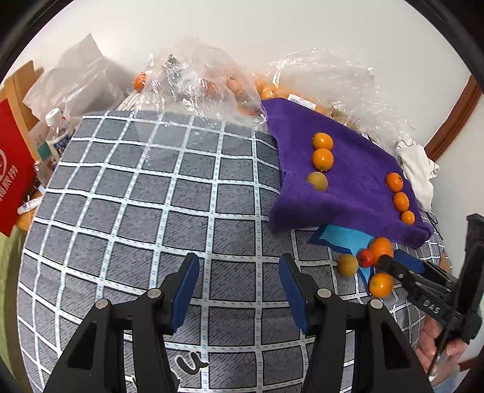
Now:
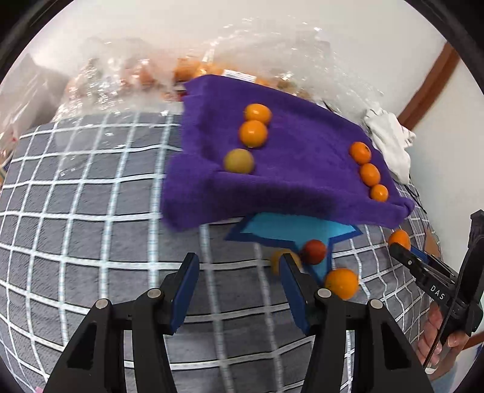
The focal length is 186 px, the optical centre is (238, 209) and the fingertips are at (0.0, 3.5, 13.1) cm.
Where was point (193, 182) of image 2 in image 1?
[299, 196]
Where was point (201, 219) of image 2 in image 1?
[296, 224]
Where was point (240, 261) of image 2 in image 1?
[318, 260]
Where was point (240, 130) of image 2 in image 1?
[313, 156]
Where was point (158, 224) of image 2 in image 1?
[261, 225]
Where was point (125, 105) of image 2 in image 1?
[209, 112]
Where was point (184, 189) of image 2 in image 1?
[293, 201]
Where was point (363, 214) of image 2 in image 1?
[395, 234]
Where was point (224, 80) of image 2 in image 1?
[295, 106]
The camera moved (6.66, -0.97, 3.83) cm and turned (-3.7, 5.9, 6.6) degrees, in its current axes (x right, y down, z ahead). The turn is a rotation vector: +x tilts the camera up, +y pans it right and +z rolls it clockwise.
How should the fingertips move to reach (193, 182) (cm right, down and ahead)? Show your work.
Match in image 1: (299, 196)
Lens distortion: small
Without the rotation = (299, 196) rotated by (3.7, -5.9, -6.6) degrees = (276, 179)
Disparity in x = 276 − 193 = 83 px
Pixels from centre = 276 − 238 = 38 px
Depth = (focal length × move right − pixels from centre × move ahead) / disparity = (186 × 6.66 − 38 × 3.83) / 83 = (1238.76 − 145.54) / 83 = 1093.22 / 83 = 13.2 cm
Right of the camera ≈ -3.3 cm
Down from the camera ≈ -2.0 cm
From the fingertips = (right, down, depth) − fingertips = (-3.3, -2.0, 13.2) − (0.0, 3.5, 13.1) = (-3.3, -5.5, 0.1) cm
If I closed now, would that point be between the fingertips? no
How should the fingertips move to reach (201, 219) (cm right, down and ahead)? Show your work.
Match in image 1: (296, 224)
Lens distortion: small
Without the rotation = (296, 224) rotated by (3.7, -5.9, -6.6) degrees = (276, 206)
Disparity in x = 276 − 201 = 75 px
Pixels from centre = 276 − 238 = 38 px
Depth = (focal length × move right − pixels from centre × move ahead) / disparity = (186 × 6.66 − 38 × 3.83) / 75 = (1238.76 − 145.54) / 75 = 1093.22 / 75 = 14.6 cm
Right of the camera = (x − centre x) × depth / focal length = (201 − 238) × 14.6 / 186 = -2.9 cm
Down from the camera = (y − centre y) × depth / focal length = (219 − 209) × 14.6 / 186 = 0.8 cm
From the fingertips = (right, down, depth) − fingertips = (-2.9, 0.8, 14.6) − (0.0, 3.5, 13.1) = (-2.9, -2.7, 1.5) cm
If I closed now, would that point be between the fingertips? no
